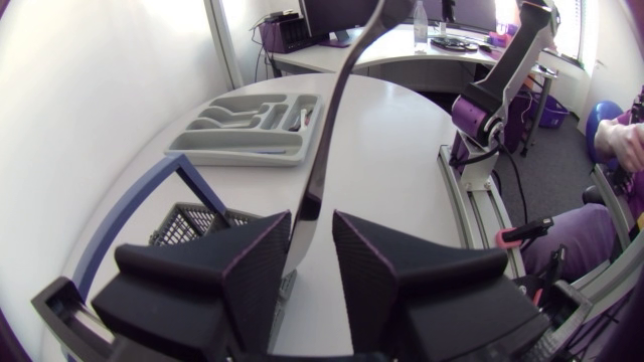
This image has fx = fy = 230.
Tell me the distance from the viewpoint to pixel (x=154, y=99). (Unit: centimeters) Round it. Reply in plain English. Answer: Pixel (x=154, y=99) has a depth from the camera of 70 cm.
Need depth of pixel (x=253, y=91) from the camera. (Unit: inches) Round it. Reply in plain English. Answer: Pixel (x=253, y=91) is at a depth of 32 in.
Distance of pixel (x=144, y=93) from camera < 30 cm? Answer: no
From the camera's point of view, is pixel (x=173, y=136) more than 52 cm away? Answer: yes
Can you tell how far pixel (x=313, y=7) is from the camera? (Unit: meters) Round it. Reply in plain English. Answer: Along the camera's viewing axis, pixel (x=313, y=7) is 0.95 m out.
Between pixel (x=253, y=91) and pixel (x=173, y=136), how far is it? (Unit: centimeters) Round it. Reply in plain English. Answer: A string stretched from pixel (x=173, y=136) to pixel (x=253, y=91) would measure 34 cm.
